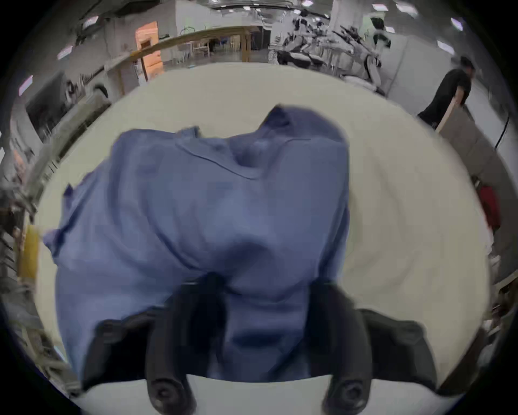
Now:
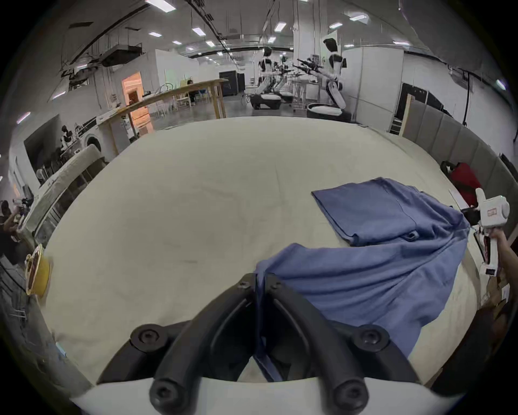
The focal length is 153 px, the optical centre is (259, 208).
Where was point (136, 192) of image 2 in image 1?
[141, 122]
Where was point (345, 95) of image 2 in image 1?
[381, 74]
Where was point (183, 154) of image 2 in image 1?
[214, 82]
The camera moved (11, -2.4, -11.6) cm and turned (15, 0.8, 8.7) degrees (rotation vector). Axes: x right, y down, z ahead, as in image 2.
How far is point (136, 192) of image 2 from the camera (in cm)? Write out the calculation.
In image 1: (141, 122)
Lens distortion: too large to triangulate
Depth: about 34.6 cm
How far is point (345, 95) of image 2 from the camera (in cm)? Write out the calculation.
In image 1: (381, 74)
Lens distortion: too large to triangulate
Depth: about 255.3 cm
